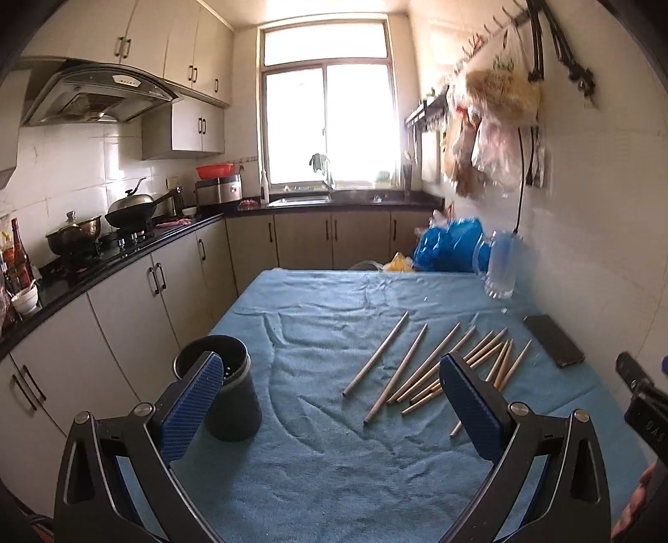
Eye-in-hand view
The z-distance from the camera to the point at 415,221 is 149cm.
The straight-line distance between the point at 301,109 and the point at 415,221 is 138cm.
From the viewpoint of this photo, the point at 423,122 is 144cm away.
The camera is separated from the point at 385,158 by 192cm.
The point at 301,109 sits 183cm from the camera.
